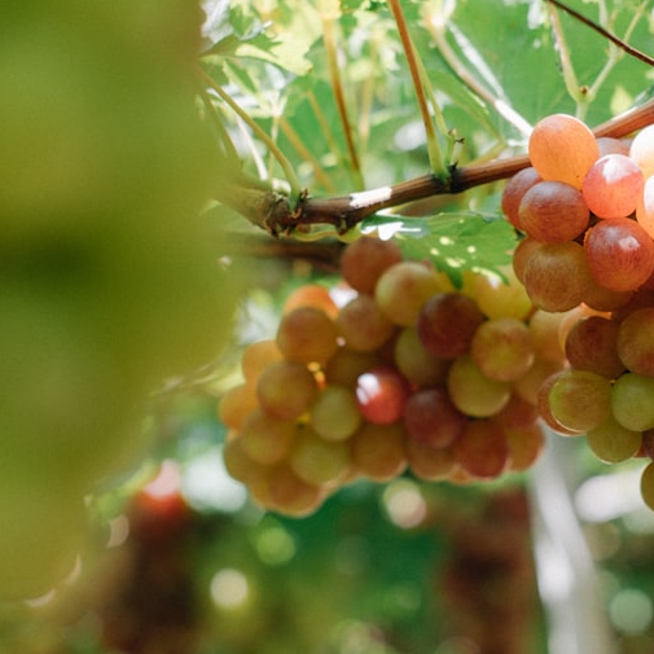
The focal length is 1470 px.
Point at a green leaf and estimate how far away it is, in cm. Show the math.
Location: (453, 240)
Edge pixels: (367, 224), (513, 248)
Span in the image = √((513 − 367)² + (248 − 224)²) = 148 px
Actual span ≈ 5.0 cm
Depth = focal length × actual span ÷ span in the image = 1470 × 5.0 ÷ 148 = 49.7 cm
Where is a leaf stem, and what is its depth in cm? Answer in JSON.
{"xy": [408, 52], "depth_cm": 46.7}
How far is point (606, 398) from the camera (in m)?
0.450
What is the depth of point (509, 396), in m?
0.527
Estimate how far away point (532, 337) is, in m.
0.513
